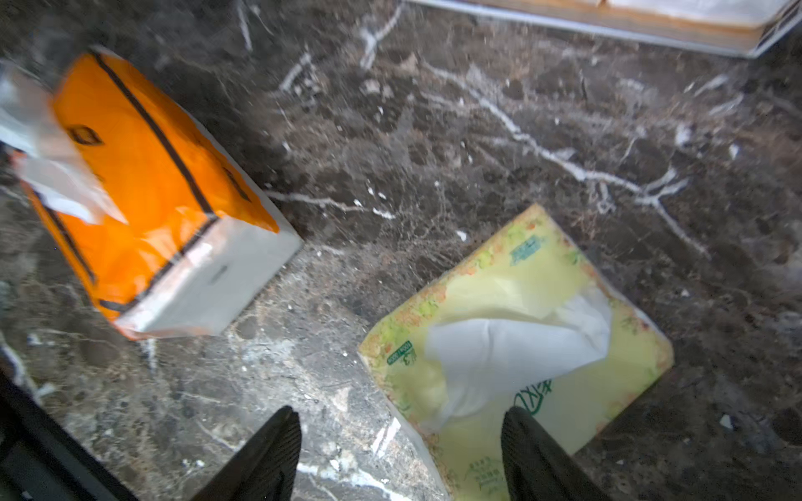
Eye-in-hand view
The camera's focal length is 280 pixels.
(1) The pale yellow-green pack at (520, 338) — left of the gripper or not?
Solution: no
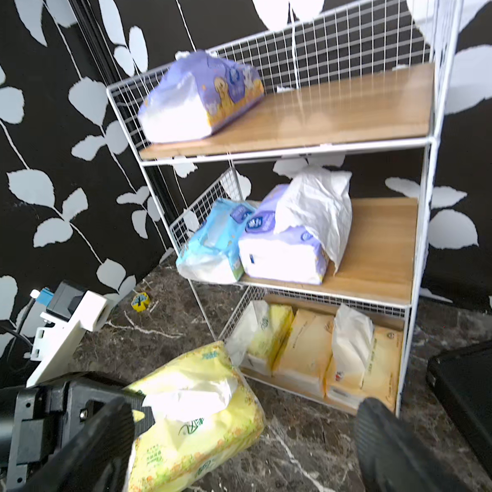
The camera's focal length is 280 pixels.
(2) The pale yellow pack at (194, 420) — left of the gripper or not?
Solution: yes
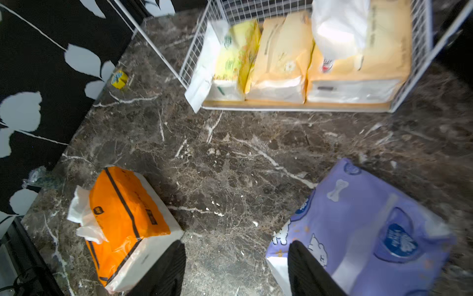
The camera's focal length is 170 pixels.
(3) The lavender pack at (371, 225) — left of the gripper or not?
Solution: no
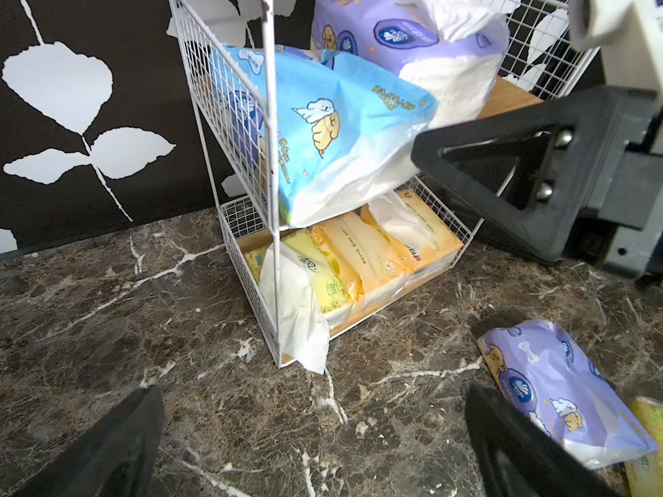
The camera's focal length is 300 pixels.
(4) The yellow packs at (331, 281) — left of the gripper or not?
Solution: no
